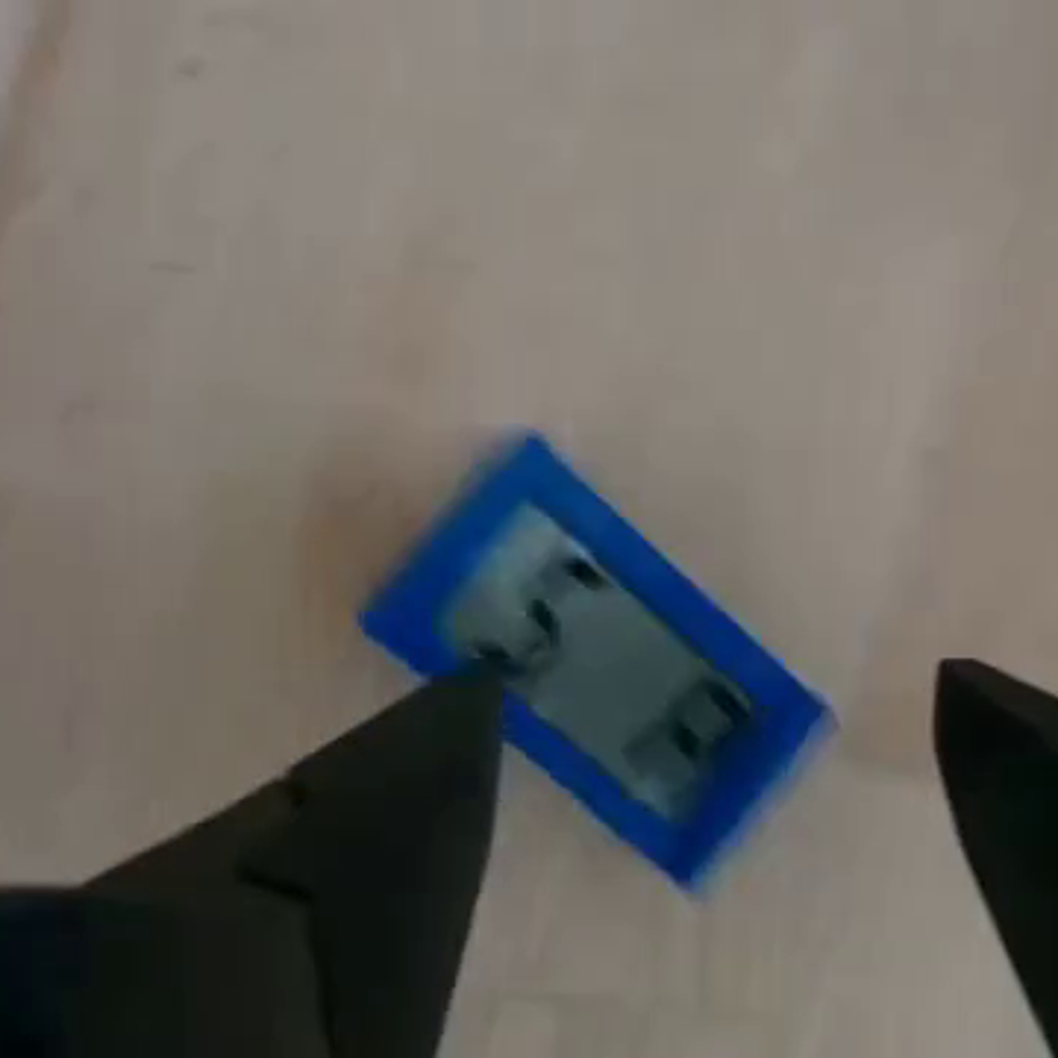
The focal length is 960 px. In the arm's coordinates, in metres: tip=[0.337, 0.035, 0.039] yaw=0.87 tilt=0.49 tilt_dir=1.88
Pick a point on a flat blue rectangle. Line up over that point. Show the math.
Flat blue rectangle: at (595, 659)
Going straight down, the gripper lands at: (643, 675)
Offset right in the image ≈ -0.006 m
Offset up in the image ≈ 0.003 m
Image right, in the arm's axes = (cos(yaw), sin(yaw)) = (cos(0.87), sin(0.87)) = (0.645, 0.764)
Image up, in the arm's axes = (-sin(yaw), cos(yaw)) = (-0.764, 0.645)
Move = offset right × image right + offset up × image up = -0.006 × (0.645, 0.764) + 0.003 × (-0.764, 0.645) = (-0.006, -0.003) m
Target = tip + move = (0.337, 0.035) + (-0.006, -0.003) = (0.331, 0.032) m
Length of the move = √((-0.006)² + (-0.003)²) = 0.007 m
Lined up already (within 0.02 m)? 0.007 < 0.02, so yes
